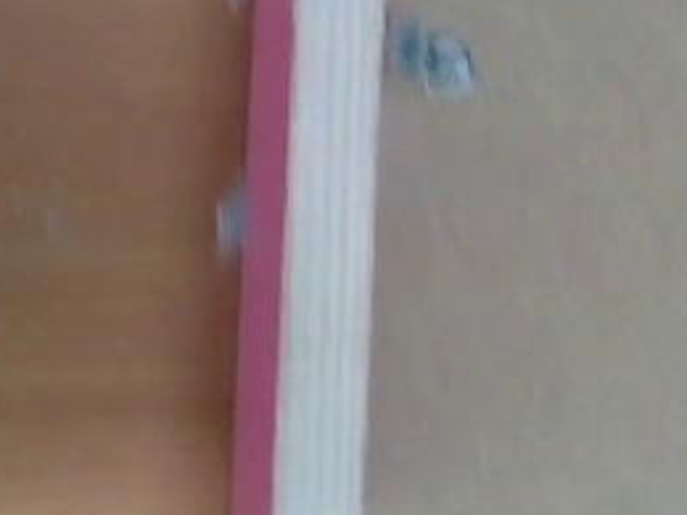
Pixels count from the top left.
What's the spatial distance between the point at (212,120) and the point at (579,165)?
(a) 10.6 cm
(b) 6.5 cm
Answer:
b
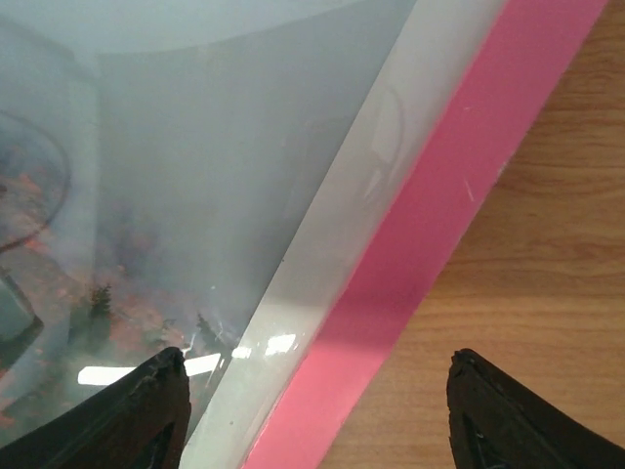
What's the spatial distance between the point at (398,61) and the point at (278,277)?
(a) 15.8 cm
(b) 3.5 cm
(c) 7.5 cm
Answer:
c
